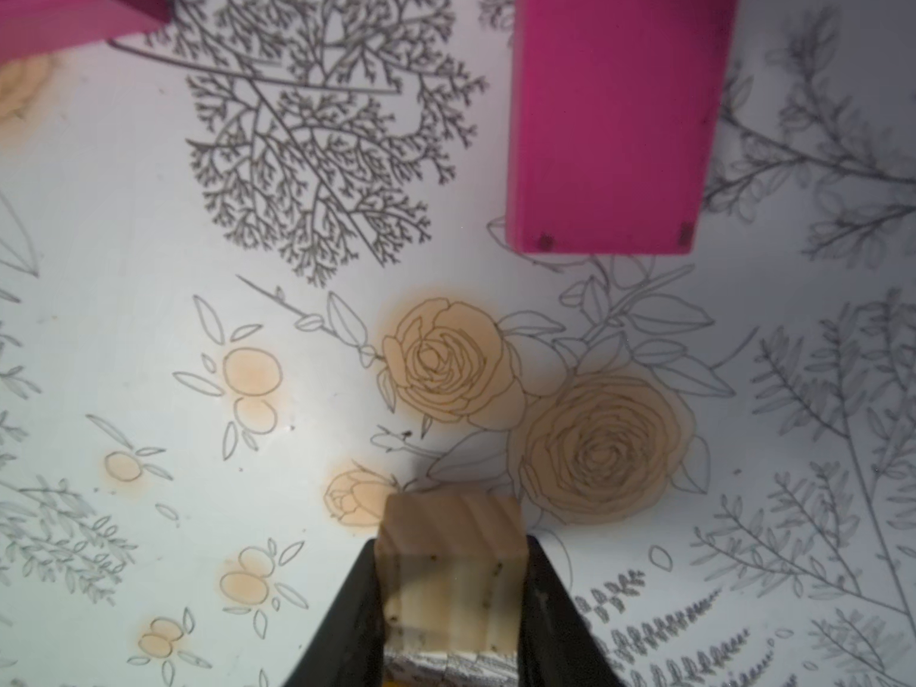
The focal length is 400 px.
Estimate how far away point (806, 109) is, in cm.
7.1
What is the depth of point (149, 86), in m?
0.071
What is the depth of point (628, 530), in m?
0.100
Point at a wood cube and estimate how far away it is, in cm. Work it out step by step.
Location: (450, 549)
Endpoints: (377, 571), (524, 574)
Apparent span = sqrt((524 - 377)^2 + (574 - 571)^2) = 147 px
Physical span: about 2.8 cm
Depth = focal length * physical span / apparent span = 400 * 2.8 / 147 = 7.6 cm
